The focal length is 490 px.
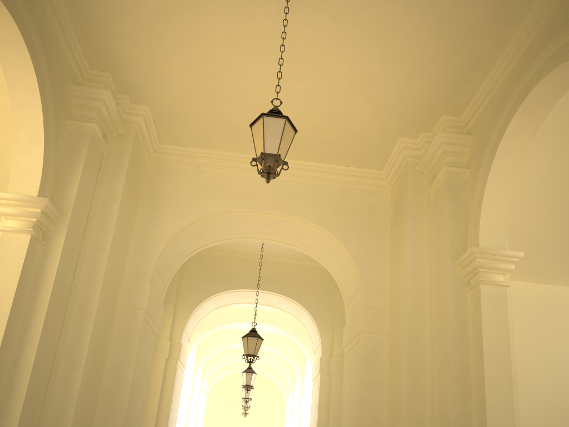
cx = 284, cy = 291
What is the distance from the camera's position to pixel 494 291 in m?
6.24

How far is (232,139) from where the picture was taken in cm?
840

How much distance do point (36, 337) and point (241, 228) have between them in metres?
4.48

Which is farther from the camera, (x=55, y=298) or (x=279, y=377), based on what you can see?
(x=279, y=377)

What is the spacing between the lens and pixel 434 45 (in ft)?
20.3

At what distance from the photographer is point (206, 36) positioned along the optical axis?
6364mm

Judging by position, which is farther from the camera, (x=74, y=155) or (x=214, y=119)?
(x=214, y=119)

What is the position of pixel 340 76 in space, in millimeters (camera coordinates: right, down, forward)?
(790, -3006, 6817)

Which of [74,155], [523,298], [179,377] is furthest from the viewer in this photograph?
[523,298]

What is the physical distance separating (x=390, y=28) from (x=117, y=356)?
6.05 m

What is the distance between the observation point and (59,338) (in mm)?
6500

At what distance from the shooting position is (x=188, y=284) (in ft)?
42.1

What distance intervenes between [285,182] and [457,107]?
3.15 metres

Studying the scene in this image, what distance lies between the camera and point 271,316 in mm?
18189

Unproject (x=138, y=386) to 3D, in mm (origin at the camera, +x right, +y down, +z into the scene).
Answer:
(-2436, 1594, 8127)

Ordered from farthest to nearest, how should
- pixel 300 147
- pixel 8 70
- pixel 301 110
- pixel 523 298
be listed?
1. pixel 523 298
2. pixel 300 147
3. pixel 301 110
4. pixel 8 70

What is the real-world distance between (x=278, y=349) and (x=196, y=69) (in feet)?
52.1

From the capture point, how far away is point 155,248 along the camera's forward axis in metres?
8.29

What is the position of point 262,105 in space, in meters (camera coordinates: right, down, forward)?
(-0.34, -2.86, 7.53)

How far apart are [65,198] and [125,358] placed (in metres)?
2.61

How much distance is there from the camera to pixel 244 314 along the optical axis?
1810cm

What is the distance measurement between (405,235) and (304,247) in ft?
8.26

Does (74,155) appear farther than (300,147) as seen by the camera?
No
